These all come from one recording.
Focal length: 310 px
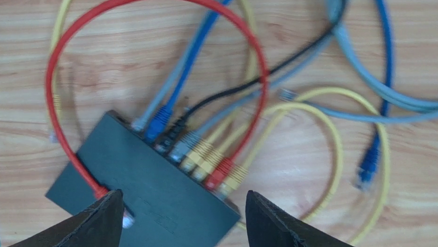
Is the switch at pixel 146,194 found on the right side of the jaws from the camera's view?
no

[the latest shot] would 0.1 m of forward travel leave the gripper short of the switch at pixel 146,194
no

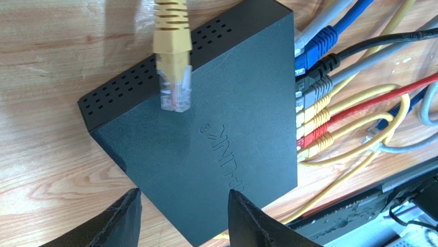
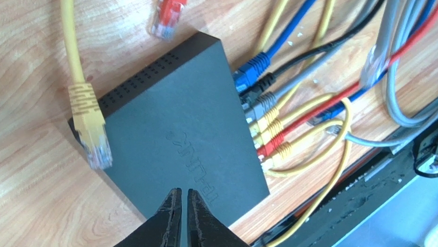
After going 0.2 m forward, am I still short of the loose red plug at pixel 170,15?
no

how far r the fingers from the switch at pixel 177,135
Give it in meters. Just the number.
0.058

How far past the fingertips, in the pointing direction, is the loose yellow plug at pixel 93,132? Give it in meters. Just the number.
0.027

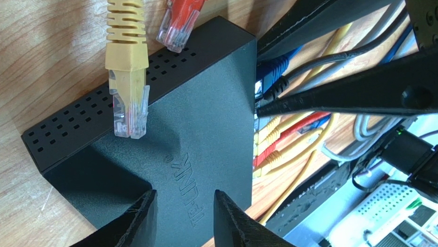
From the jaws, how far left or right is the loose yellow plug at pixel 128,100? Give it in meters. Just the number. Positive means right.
-0.017

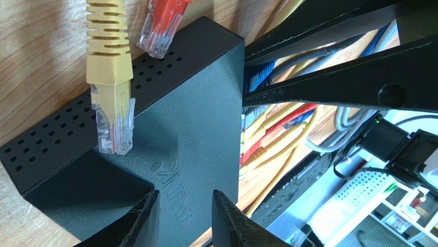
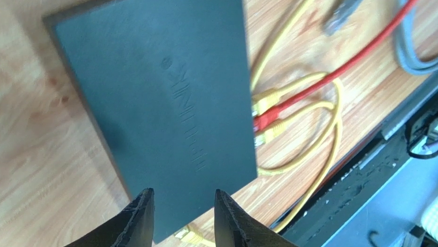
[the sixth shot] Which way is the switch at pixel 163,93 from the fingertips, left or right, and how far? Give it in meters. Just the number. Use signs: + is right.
-0.012

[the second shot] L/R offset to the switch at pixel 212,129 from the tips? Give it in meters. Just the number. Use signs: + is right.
0.014

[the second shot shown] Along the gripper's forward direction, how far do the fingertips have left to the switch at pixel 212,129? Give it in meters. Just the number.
0.029

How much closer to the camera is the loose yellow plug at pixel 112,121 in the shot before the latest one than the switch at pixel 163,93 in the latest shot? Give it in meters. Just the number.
0.074

